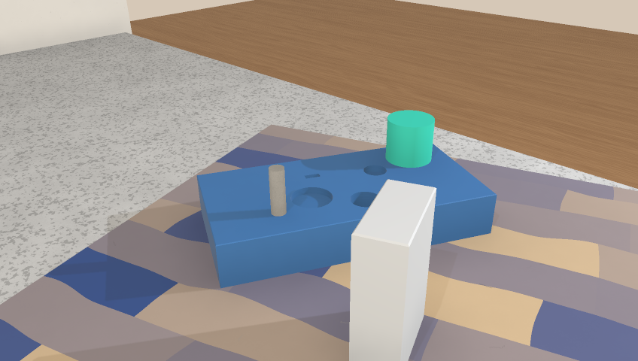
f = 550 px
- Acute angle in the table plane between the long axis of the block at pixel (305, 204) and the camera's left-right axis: 18°
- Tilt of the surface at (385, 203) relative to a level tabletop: 0°
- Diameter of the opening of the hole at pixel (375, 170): 1.7 cm
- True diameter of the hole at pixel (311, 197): 2.9 cm
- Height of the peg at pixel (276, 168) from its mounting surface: 3.3 cm
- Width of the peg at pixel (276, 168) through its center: 1.0 cm
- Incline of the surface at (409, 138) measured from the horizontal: 90°
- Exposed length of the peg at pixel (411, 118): 3.3 cm
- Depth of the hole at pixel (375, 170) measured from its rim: 0.6 cm
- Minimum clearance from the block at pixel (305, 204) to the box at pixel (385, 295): 4.7 cm
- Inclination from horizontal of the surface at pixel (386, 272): 90°
